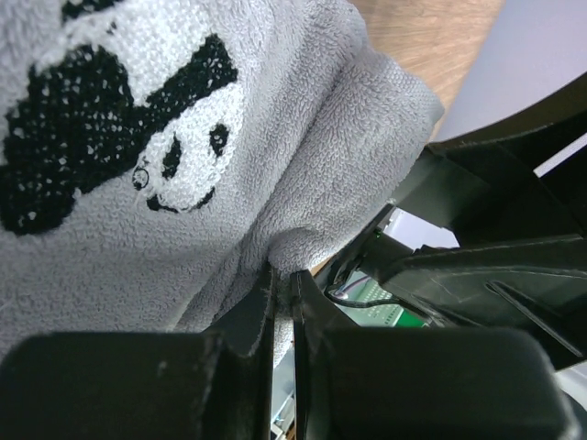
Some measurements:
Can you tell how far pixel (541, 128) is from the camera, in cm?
15.7 cm
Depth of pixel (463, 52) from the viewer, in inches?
17.9 in
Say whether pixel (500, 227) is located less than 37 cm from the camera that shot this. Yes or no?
yes
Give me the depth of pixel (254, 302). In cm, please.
9.6 cm
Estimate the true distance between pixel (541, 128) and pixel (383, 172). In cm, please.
8.3 cm
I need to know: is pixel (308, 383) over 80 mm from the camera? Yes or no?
no
